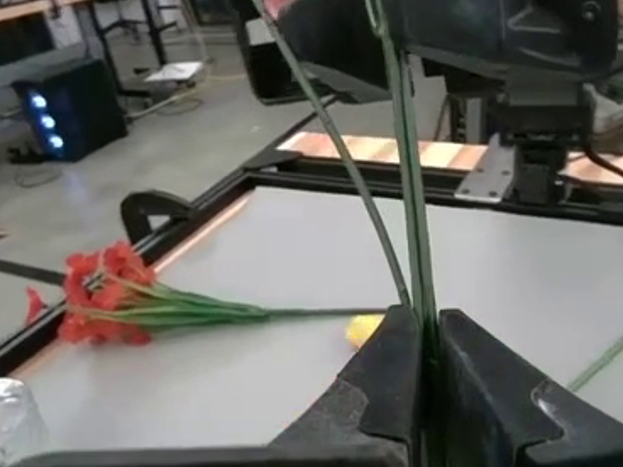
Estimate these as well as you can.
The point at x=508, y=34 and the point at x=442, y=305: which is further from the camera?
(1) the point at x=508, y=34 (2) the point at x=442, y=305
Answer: 2
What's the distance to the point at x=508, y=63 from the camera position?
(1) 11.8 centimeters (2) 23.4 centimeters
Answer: 1
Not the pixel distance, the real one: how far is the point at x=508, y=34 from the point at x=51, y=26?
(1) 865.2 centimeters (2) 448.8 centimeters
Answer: 2
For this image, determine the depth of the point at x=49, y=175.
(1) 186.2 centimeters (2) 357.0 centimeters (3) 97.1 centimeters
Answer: 2
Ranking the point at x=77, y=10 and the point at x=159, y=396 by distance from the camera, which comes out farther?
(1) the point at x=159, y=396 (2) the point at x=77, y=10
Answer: 2
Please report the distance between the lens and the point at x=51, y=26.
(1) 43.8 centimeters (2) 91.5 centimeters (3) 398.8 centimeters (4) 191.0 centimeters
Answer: 3
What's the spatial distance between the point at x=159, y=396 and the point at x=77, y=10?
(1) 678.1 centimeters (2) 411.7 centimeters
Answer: 2
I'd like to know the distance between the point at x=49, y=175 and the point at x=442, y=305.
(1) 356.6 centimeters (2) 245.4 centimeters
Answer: 1
